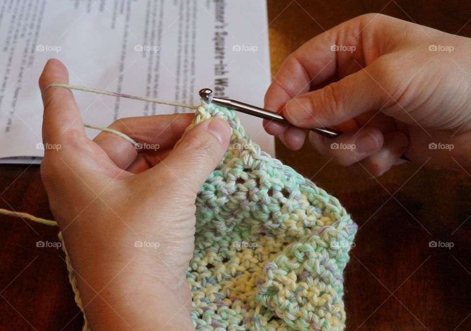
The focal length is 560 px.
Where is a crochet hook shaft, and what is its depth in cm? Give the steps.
Location: (259, 112)
Edge pixels: (199, 93), (338, 135)
Apparent size = sqrt((338 - 199)^2 + (135 - 93)^2) = 145 px
Physical size ≈ 8.3 cm
Depth = focal length * physical size / apparent size = 560 * 8.3 / 145 = 32.1 cm
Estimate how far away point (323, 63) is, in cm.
37.4
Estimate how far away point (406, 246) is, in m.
0.350
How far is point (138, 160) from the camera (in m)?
0.361
